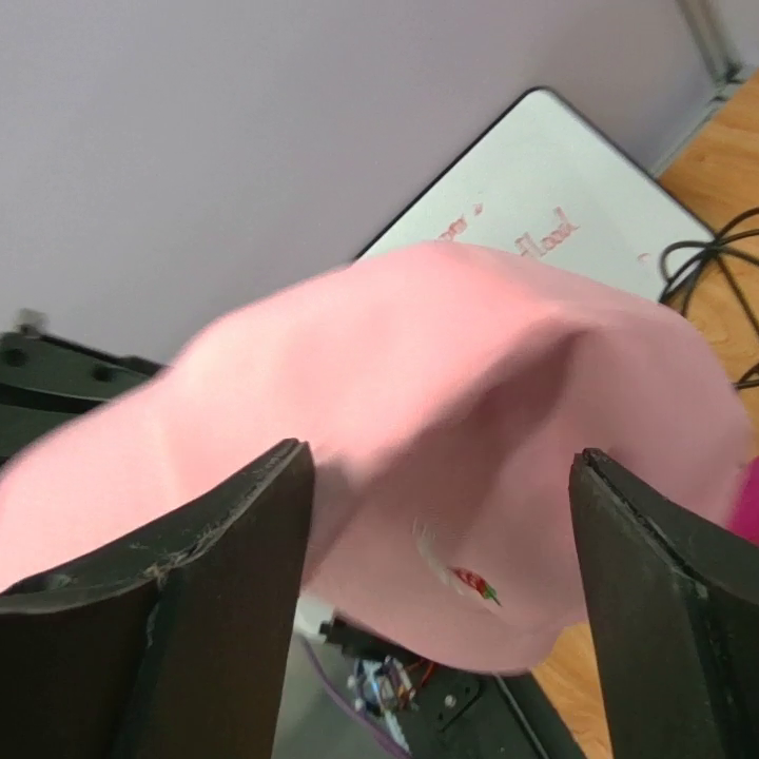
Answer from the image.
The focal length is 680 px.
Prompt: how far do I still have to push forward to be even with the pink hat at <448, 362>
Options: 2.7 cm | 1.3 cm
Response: 1.3 cm

